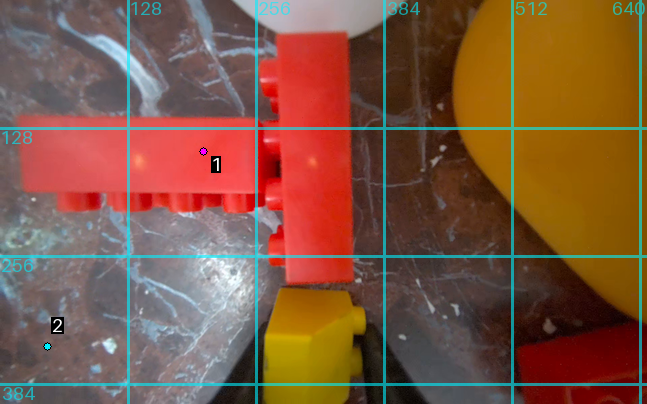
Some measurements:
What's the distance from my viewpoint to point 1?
6.1 centimeters
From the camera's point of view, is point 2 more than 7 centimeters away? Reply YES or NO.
YES
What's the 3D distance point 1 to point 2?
11.5 centimeters
